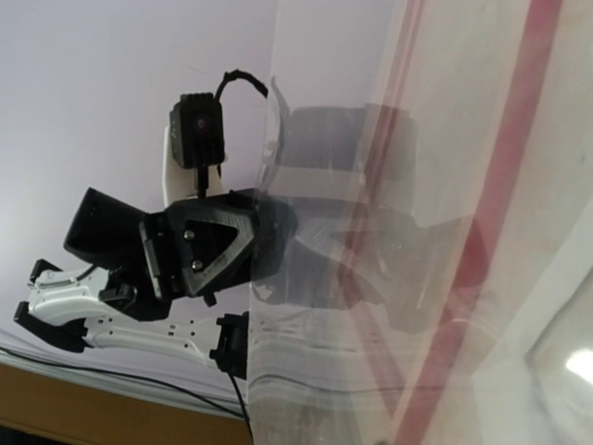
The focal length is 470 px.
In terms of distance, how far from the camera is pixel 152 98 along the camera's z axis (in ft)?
2.541

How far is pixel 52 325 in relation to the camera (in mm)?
603

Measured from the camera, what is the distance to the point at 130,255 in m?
0.388

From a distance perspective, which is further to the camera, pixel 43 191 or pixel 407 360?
pixel 43 191

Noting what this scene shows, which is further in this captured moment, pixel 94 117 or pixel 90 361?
pixel 90 361

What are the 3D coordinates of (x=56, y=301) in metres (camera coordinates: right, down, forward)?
(-0.302, 0.101, 0.565)

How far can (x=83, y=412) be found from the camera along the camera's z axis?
1701 mm

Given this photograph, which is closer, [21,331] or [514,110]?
[514,110]

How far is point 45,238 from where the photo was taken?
2.702 ft

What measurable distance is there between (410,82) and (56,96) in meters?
0.602

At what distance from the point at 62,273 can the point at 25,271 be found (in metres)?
0.341

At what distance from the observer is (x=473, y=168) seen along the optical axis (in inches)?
12.97

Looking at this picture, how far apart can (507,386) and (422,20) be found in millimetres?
454

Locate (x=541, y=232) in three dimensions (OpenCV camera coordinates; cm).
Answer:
(13.2, 0.5, 23.2)

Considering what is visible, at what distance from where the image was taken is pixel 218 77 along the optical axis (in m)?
0.771

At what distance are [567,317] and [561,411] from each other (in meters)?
0.042

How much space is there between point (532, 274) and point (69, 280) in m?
0.513

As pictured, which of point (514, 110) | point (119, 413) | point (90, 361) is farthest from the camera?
point (119, 413)

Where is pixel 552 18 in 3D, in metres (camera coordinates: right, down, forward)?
(0.158, -0.124, 0.252)

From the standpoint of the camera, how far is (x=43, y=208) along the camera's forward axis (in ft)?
2.659

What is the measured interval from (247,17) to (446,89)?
0.453 meters

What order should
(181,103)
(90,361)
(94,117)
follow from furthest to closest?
(90,361) → (94,117) → (181,103)

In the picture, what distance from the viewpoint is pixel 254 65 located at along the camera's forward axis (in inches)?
30.26
